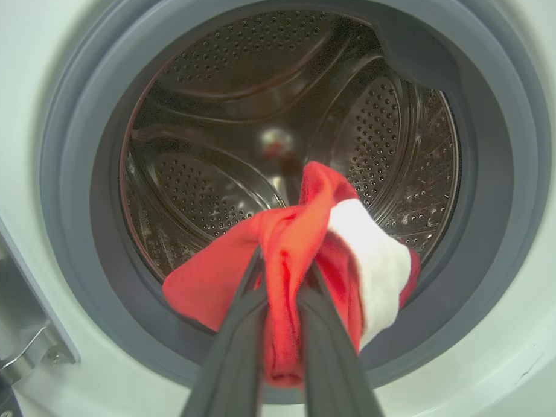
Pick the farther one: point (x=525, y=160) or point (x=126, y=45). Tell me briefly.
Looks like point (x=525, y=160).

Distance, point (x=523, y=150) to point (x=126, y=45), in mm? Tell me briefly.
Close to 233 millimetres.

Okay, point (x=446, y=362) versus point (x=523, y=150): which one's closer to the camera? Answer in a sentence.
The nearer one is point (x=523, y=150).

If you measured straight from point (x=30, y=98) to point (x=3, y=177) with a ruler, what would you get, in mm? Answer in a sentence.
I'd say 51 millimetres.

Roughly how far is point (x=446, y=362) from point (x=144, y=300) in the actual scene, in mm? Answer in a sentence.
It comes to 278 millimetres.

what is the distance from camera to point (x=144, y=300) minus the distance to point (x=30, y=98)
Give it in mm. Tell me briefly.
91 millimetres more distance.

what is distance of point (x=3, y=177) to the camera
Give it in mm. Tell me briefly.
166 millimetres, roughly.

